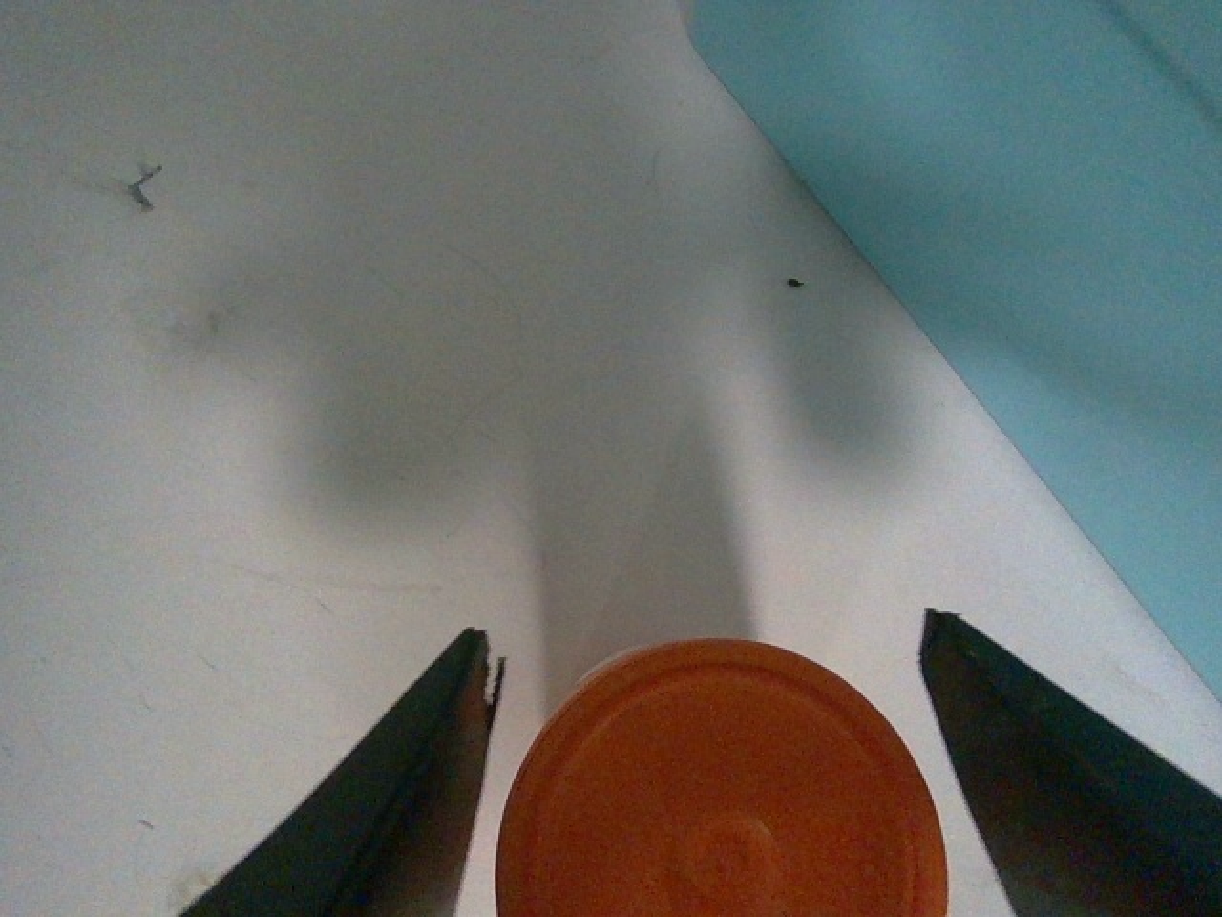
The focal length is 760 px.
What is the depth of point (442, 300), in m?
0.170
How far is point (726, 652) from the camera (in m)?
0.079
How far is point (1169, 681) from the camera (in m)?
0.166
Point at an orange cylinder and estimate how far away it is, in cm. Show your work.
Pixel: (724, 791)
Endpoints: (518, 777), (921, 777)
Apparent size = 921 - 518 = 403 px
Real size ≈ 4.1 cm
Depth = focal length * real size / apparent size = 760 * 4.1 / 403 = 7.7 cm
